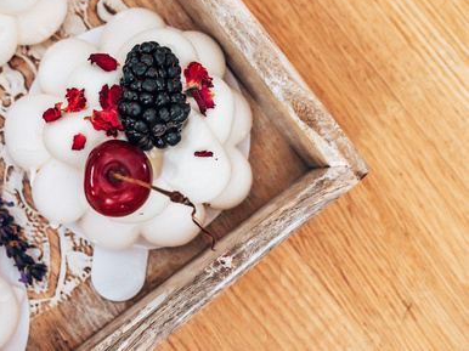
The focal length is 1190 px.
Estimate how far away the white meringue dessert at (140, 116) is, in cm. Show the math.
Endpoints: (4, 129), (251, 129)
Physical span ≈ 7.9 cm
Span in pixels = 251 - 4 = 247 px
Distance = focal length × physical span / span in pixels = 1190 × 7.9 / 247 = 38.1 cm
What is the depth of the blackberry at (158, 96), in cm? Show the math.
Endpoints: (139, 43), (163, 149)
Physical span ≈ 3.1 cm
Span in pixels = √((163 - 139)² + (149 - 43)²) = 109 px
Distance = focal length × physical span / span in pixels = 1190 × 3.1 / 109 = 33.8 cm
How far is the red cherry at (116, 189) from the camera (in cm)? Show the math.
Endpoints: (117, 139), (117, 217)
Physical span ≈ 2.3 cm
Span in pixels = 217 - 139 = 78 px
Distance = focal length × physical span / span in pixels = 1190 × 2.3 / 78 = 35.1 cm
